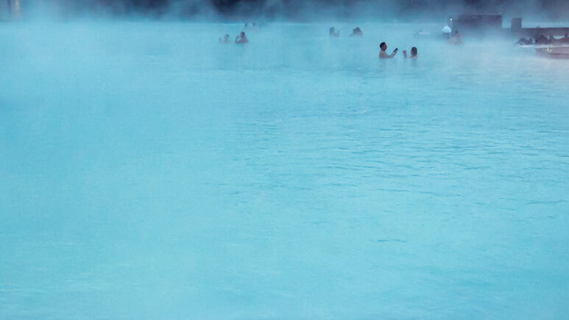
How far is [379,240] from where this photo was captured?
20.3 feet

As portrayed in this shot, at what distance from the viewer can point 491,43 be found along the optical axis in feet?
86.7

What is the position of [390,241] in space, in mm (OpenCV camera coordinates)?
(760, 583, 6124)

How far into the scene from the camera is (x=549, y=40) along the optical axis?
77.6ft

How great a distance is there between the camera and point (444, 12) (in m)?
52.9

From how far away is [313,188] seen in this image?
786cm

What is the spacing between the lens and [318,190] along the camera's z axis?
7799mm

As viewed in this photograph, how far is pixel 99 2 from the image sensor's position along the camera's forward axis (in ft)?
190

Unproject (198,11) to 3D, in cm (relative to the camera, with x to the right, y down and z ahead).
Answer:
(-548, -956, 5673)

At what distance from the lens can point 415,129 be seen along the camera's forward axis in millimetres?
11025

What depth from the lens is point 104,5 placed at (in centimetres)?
5803
